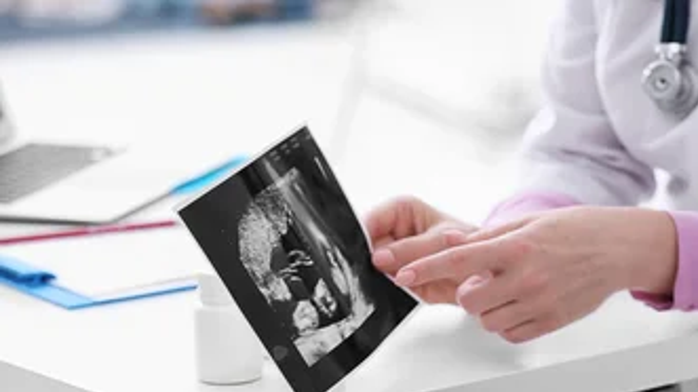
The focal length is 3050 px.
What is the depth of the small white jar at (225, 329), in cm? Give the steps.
Edges: (215, 274), (215, 385)
Actual size: about 7.1 cm
Size in pixels = 385 - 274 = 111 px
Depth = focal length * actual size / size in pixels = 3050 * 7.1 / 111 = 195.1 cm
